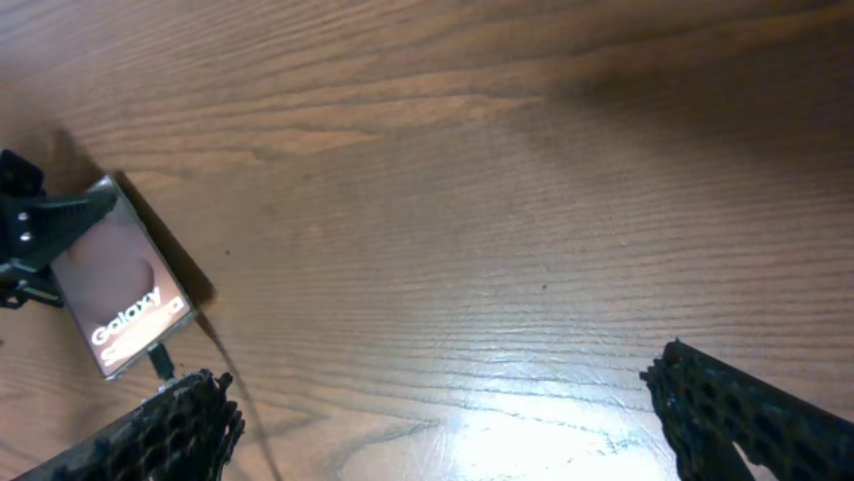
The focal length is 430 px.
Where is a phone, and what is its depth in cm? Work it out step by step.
Position in the image: (128, 305)
Edges: (67, 304), (157, 249)
Span in pixels = √((157 − 67)² + (304 − 249)²) = 105 px
True span ≈ 8.4 cm
Distance from the camera = focal length × true span ÷ span in pixels = 430 × 8.4 ÷ 105 = 34.4 cm
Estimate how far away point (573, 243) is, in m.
0.228
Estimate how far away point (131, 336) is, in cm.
33.1
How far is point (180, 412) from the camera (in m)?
0.083
